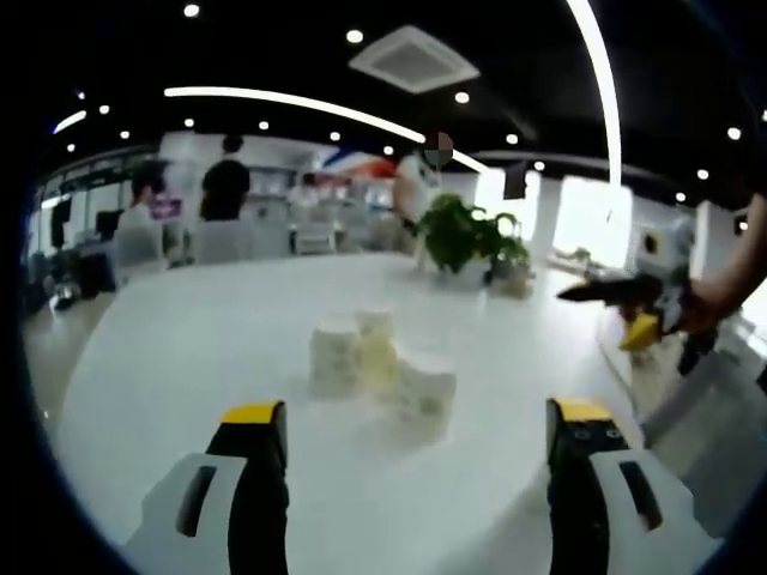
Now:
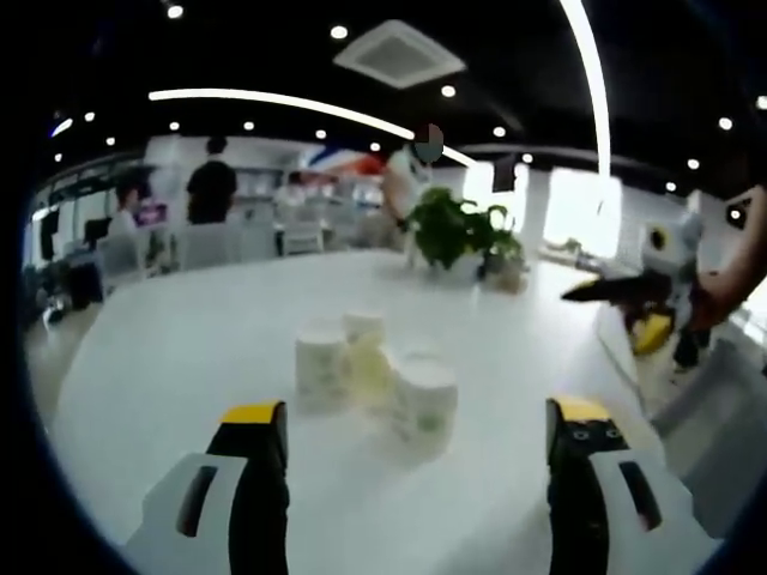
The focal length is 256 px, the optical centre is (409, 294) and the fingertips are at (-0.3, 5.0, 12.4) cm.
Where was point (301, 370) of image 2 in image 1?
[317, 358]
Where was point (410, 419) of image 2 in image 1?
[415, 406]
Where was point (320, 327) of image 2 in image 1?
[336, 319]
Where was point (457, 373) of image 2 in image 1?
[459, 366]
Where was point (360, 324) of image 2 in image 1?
[372, 318]
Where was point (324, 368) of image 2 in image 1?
[339, 356]
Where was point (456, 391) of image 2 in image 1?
[456, 381]
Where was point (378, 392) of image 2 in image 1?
[386, 379]
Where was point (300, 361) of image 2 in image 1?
[317, 349]
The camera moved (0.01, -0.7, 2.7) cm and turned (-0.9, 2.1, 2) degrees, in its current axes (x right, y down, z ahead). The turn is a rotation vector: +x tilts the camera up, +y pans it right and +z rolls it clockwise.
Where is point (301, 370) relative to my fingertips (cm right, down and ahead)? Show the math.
Same point in image 1: (317, 358)
Lens distortion: too large to triangulate
Estimated depth ≈ 23.1 cm
Right of the camera ≈ -10.7 cm
Down from the camera ≈ 7.6 cm
From the fingertips = (right, down, depth) - fingertips = (-10.7, 7.6, 23.1) - (-0.3, 5.0, 12.4) = (-10.4, 2.6, 10.7) cm
Is that point where the fingertips would close? no
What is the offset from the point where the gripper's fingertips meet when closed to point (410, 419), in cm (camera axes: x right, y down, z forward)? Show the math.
Same point in image 1: (415, 406)
Lens distortion: too large to triangulate
Estimated depth ≈ 19.1 cm
Right of the camera ≈ 0.1 cm
Down from the camera ≈ 10.2 cm
From the fingertips = (right, down, depth) - fingertips = (0.1, 10.2, 19.1) - (-0.3, 5.0, 12.4) = (0.4, 5.2, 6.7) cm
Is that point where the fingertips would close? no
